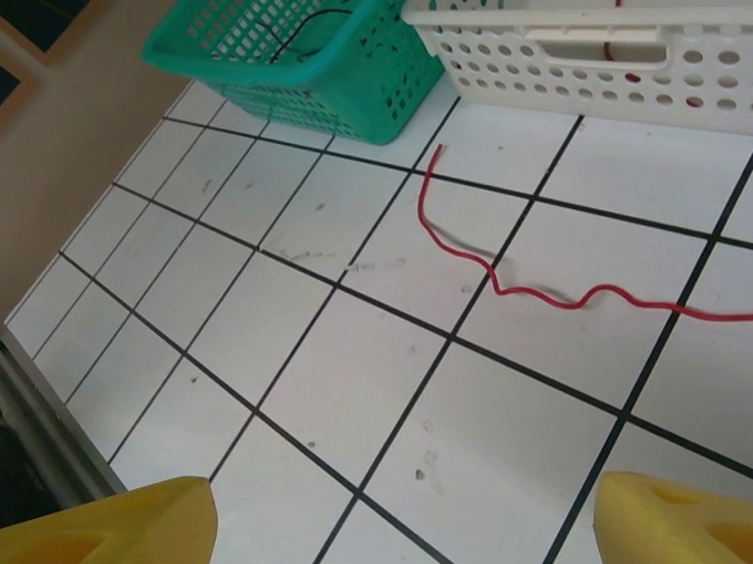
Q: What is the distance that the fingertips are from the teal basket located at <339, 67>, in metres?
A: Around 0.282 m.
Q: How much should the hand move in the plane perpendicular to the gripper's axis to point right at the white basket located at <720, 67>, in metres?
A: Right 0.147 m, then up 0.071 m.
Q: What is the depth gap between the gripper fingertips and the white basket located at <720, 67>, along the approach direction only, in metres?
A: Around 0.189 m.
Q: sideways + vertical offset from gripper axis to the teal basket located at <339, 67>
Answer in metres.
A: Left 0.035 m, then up 0.069 m.
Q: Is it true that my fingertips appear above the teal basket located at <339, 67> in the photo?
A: No.
